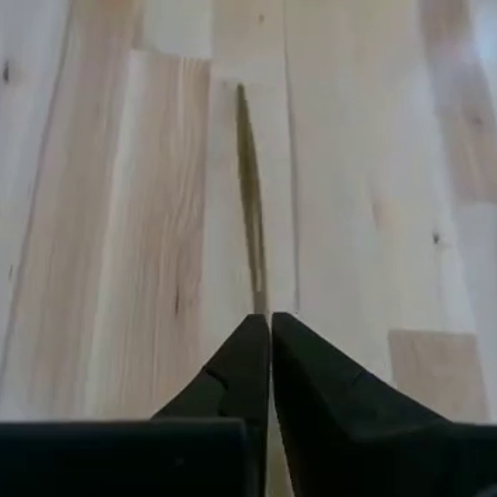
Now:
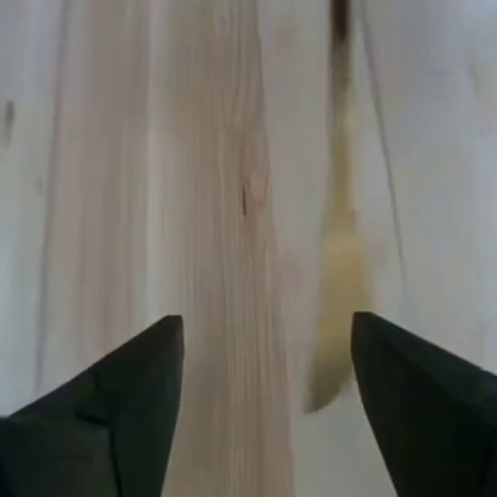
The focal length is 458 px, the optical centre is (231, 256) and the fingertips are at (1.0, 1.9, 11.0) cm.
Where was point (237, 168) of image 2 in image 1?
[174, 269]
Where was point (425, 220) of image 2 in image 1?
[322, 325]
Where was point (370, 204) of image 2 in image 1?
[279, 306]
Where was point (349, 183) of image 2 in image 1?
[265, 289]
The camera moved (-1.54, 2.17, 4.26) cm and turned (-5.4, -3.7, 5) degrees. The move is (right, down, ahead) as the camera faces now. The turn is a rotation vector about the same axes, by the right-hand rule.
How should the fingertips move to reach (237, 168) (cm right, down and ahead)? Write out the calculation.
In image 1: (174, 269)
Lens distortion: small
Corrected for the turn = (174, 269) rotated by (5.4, 3.7, -5) degrees = (203, 229)
Parallax in y = 229 - 168 = 61 px
Pixels from centre = 229 - 256 = -27 px
Depth = (focal length × move down - pixels from centre × move ahead) / parallax = (458 × 2.17 - (-27) × 4.26) / 61 = (993.86 - (-115.02)) / 61 = 1108.88 / 61 = 18.2 cm
Right of the camera = (x - centre x) × depth / focal length = (237 - 231) × 18.2 / 458 = 0.2 cm
Down from the camera = (y - centre y) × depth / focal length = (168 - 256) × 18.2 / 458 = -3.5 cm
From the fingertips = (right, down, depth) - fingertips = (0.2, -3.5, 18.2) - (1.0, 1.9, 11.0) = (-0.8, -5.4, 7.2) cm
Between the fingers? no
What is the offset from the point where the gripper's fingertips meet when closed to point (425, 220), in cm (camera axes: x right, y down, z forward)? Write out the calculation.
In image 1: (322, 325)
Lens distortion: small
Corrected for the turn = (322, 325) rotated by (5.4, 3.7, -5) degrees = (356, 273)
Parallax in x = 356 - 425 = -69 px
Pixels from centre = 356 - 231 = 125 px
Depth = (focal length × move right - pixels from centre × move ahead) / parallax = (458 × (-1.54) - 125 × 4.26) / (-69) = (-705.32 - 532.5) / (-69) = -1237.82 / (-69) = 17.9 cm
Right of the camera = (x - centre x) × depth / focal length = (425 - 231) × 17.9 / 458 = 7.6 cm
Down from the camera = (y - centre y) × depth / focal length = (220 - 256) × 17.9 / 458 = -1.4 cm
From the fingertips = (right, down, depth) - fingertips = (7.6, -1.4, 17.9) - (1.0, 1.9, 11.0) = (6.6, -3.3, 6.9) cm
Between the fingers? no
